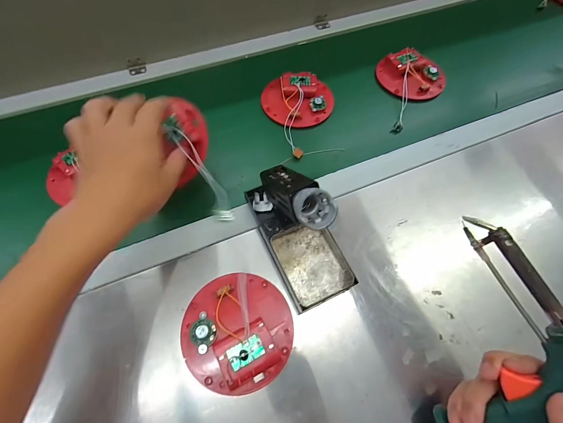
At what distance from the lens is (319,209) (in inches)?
10.78

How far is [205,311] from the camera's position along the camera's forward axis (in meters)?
0.319

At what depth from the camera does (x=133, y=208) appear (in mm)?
261

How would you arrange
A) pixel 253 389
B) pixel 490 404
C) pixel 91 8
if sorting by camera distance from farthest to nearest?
1. pixel 91 8
2. pixel 253 389
3. pixel 490 404

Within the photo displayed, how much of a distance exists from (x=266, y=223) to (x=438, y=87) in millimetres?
420

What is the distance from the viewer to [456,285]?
0.362 metres

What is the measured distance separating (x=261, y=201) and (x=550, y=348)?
30.9 cm

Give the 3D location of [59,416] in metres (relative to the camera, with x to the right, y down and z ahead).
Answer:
(-0.262, 0.242, 0.333)

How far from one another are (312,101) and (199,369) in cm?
42.2

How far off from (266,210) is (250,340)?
0.156 m

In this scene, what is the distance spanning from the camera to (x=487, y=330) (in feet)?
1.125

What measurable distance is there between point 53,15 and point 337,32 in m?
0.511

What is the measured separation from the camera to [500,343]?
33.5 centimetres

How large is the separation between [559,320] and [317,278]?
0.681ft

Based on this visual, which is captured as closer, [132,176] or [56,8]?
[132,176]

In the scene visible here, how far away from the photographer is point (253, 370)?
0.287 meters

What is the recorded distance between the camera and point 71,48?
0.465 metres

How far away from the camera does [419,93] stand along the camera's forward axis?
1.716 feet

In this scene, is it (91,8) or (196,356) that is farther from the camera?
(91,8)

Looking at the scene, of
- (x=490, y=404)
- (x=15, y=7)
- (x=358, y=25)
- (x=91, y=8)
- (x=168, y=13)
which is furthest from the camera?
(x=358, y=25)

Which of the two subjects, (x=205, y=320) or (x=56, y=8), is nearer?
(x=205, y=320)

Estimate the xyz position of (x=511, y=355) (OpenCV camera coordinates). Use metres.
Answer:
(0.198, 0.125, 0.252)

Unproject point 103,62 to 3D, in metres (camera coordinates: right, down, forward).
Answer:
(-0.322, -0.268, 0.502)
